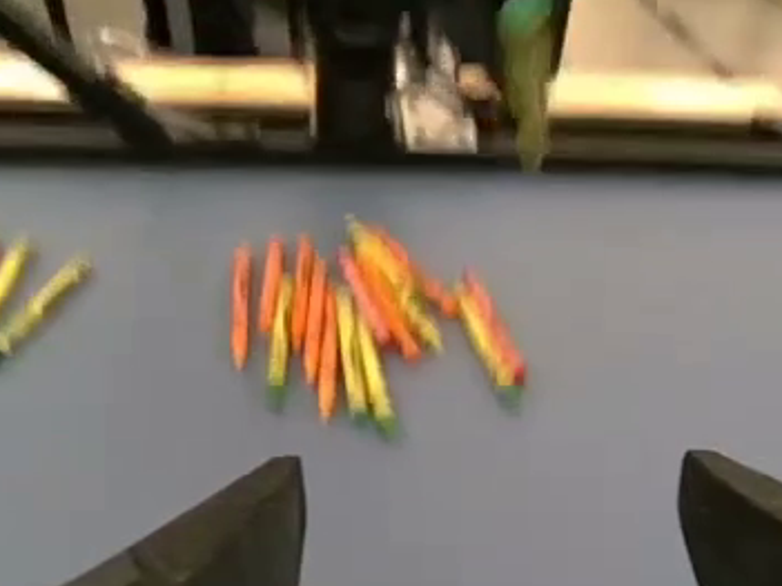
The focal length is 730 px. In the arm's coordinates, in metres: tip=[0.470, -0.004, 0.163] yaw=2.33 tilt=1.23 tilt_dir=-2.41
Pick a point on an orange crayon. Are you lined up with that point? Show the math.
Orange crayon: at (275, 243)
Going straight down, the gripper lands: below the image
Gap right in the image ~ -0.089 m
Gap up in the image ~ 0.305 m
Image right, in the arm's axes = (cos(yaw), sin(yaw)) = (cos(2.33), sin(2.33)) = (-0.688, 0.725)
Image up, in the arm's axes = (-sin(yaw), cos(yaw)) = (-0.725, -0.688)
Move = gap right * image right + gap up * image up = -0.089 * (-0.688, 0.725) + 0.305 * (-0.725, -0.688) = (-0.160, -0.274) m
Goal = tip + move = (0.470, -0.004) + (-0.160, -0.274) = (0.310, -0.278) m
Distance to move = sqrt((-0.160)**2 + (-0.274)**2) = 0.317 m
Lined up (within 0.02 m)? 0.317 >= 0.02, so no
